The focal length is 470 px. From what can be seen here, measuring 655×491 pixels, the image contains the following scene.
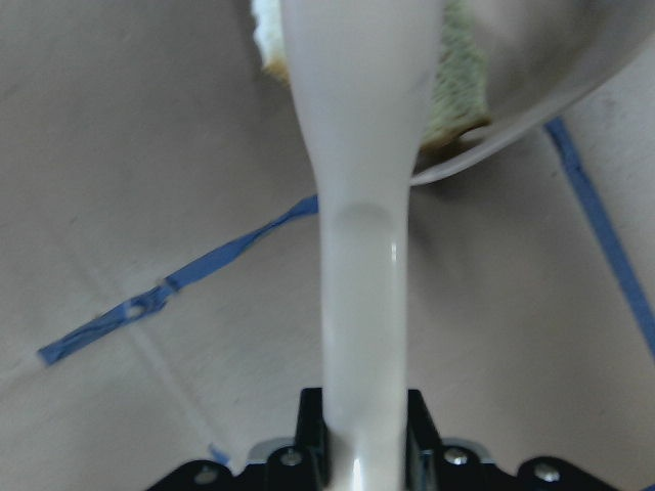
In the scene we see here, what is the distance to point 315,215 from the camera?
0.24 meters

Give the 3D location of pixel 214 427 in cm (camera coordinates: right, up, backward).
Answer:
(-6.3, -9.9, -26.0)

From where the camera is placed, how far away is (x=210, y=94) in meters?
0.23

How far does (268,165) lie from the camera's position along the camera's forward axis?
0.23 metres

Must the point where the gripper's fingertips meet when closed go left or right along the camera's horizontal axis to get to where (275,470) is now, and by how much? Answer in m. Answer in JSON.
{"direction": "left", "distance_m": 0.025}

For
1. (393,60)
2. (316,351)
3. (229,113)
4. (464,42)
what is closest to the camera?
(393,60)

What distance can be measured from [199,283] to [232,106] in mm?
91

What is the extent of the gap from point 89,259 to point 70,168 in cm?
4.6

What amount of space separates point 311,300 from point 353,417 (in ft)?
0.38

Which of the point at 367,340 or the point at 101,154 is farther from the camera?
the point at 101,154

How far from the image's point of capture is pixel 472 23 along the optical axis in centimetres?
22.1

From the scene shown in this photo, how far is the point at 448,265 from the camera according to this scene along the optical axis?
0.24 meters

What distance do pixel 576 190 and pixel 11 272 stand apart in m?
0.29

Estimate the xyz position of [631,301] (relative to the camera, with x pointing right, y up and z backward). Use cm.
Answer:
(15.7, -2.8, -24.7)

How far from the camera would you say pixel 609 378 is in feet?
0.83

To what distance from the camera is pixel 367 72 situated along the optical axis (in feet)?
0.43

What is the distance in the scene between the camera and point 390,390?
0.446ft

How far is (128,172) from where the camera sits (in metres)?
0.23

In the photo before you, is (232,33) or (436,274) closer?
(232,33)

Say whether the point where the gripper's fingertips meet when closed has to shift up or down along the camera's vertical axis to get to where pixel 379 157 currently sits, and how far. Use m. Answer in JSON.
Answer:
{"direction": "up", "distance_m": 0.083}

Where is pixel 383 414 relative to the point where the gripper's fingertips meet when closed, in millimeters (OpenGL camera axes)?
(3, 10, 25)

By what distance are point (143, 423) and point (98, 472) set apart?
0.134 feet

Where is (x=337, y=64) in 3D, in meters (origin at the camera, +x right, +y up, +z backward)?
(0.002, 0.051, -0.133)

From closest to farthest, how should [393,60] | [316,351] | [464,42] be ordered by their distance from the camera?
[393,60]
[464,42]
[316,351]

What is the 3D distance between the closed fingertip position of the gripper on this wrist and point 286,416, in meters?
0.11

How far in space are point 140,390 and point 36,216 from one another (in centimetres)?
10.5
